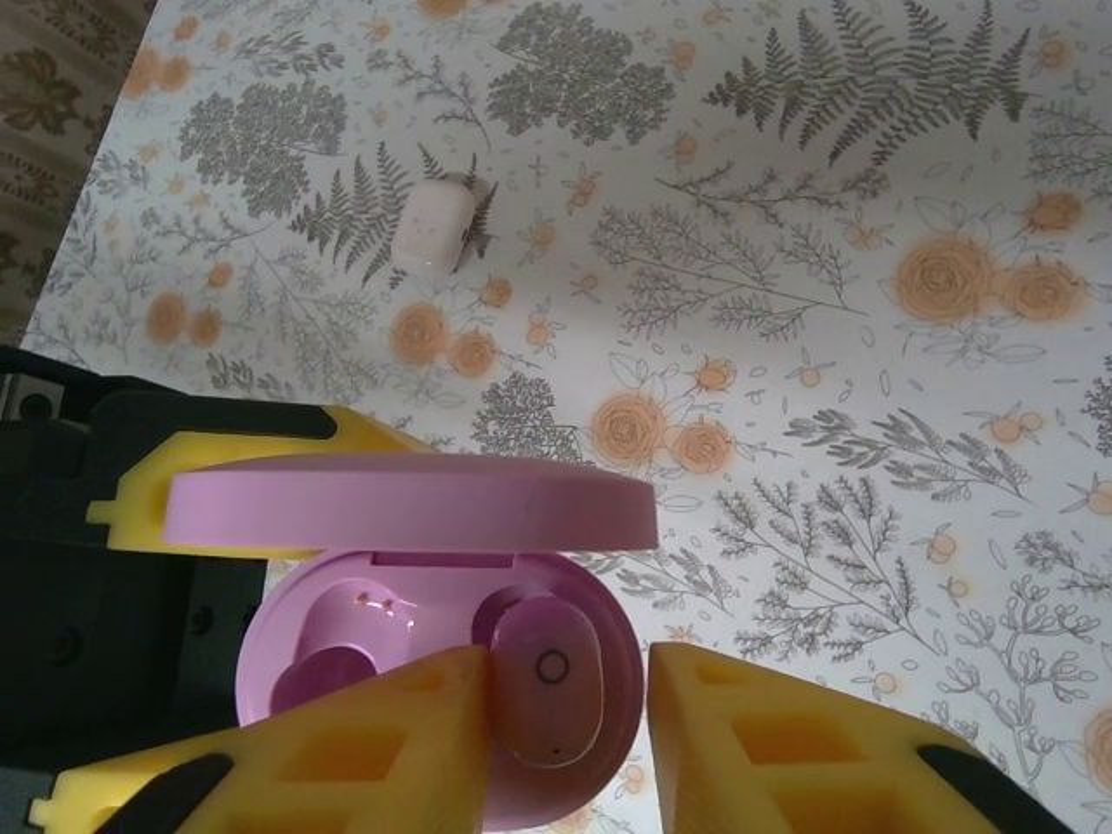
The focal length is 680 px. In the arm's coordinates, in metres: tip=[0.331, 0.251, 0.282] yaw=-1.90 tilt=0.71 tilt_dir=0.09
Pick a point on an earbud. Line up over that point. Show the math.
Earbud: at (546, 655)
Where the gripper would land: (569, 675)
Error right in the picture ≈ -0.002 m
Error up in the picture ≈ 0.003 m
Picture right, in the arm's axes = (cos(yaw), sin(yaw)) = (cos(-1.90), sin(-1.90)) = (-0.323, -0.946)
Picture up, in the arm's axes = (-sin(yaw), cos(yaw)) = (0.946, -0.323)
Move = error right × picture right + error up × picture up = -0.002 × (-0.323, -0.946) + 0.003 × (0.946, -0.323) = (0.003, 0.001) m
Goal = tip + move = (0.331, 0.251) + (0.003, 0.001) = (0.334, 0.252) m
Length of the move = √(0.003² + 0.001²) = 0.003 m
Lined up before the move (within 0.02 m)? 0.003 < 0.02, so yes
